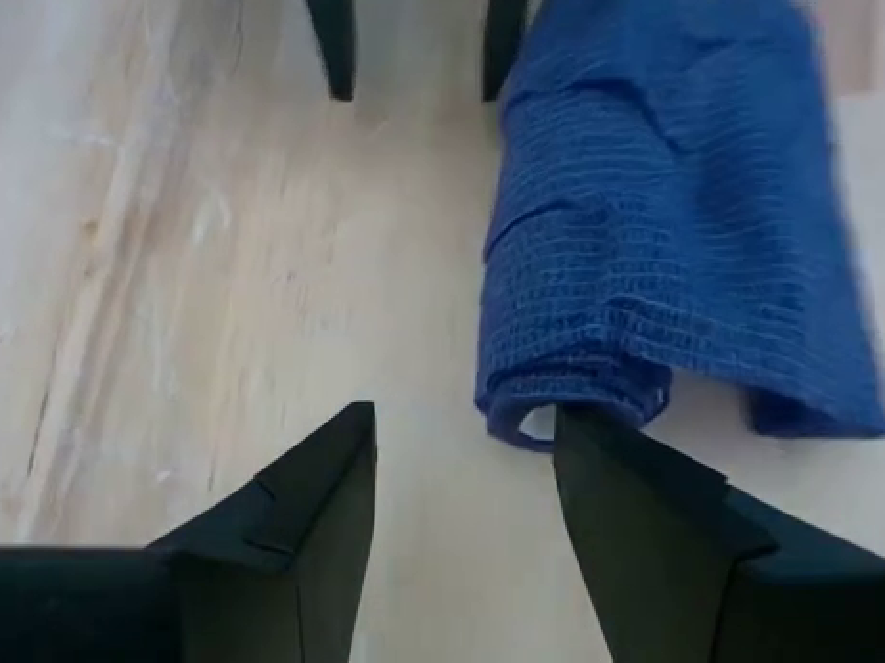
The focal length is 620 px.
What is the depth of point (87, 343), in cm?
16.6
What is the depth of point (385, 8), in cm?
19.5
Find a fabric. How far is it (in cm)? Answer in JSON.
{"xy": [667, 261], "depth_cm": 10.7}
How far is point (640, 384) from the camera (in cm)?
10.5
